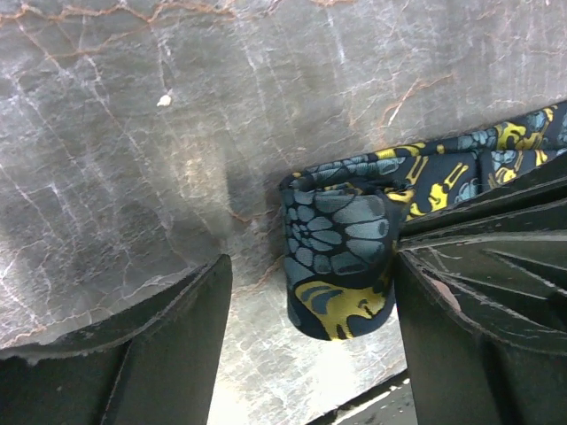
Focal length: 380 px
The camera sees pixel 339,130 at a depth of 17.6 cm.
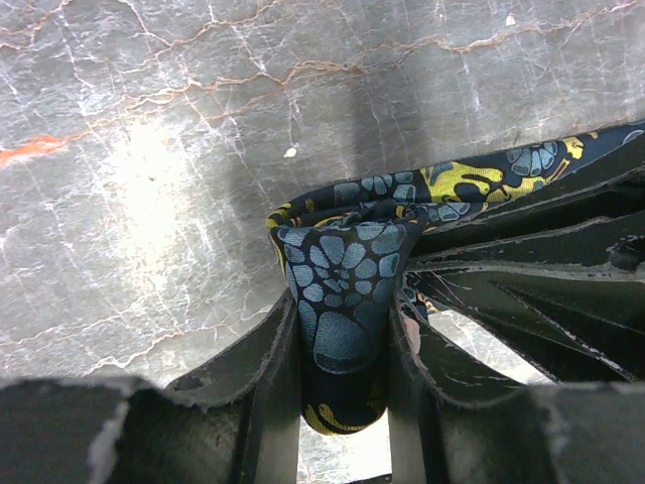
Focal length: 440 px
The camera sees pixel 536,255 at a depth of 10.8 cm.
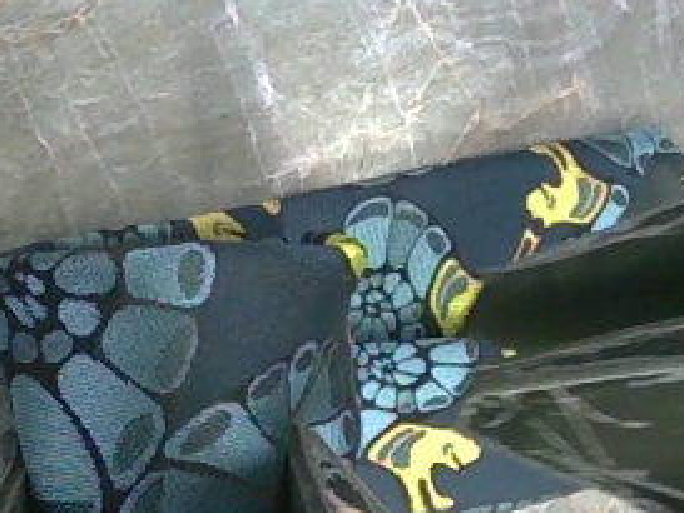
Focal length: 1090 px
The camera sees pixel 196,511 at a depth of 11.5 cm.
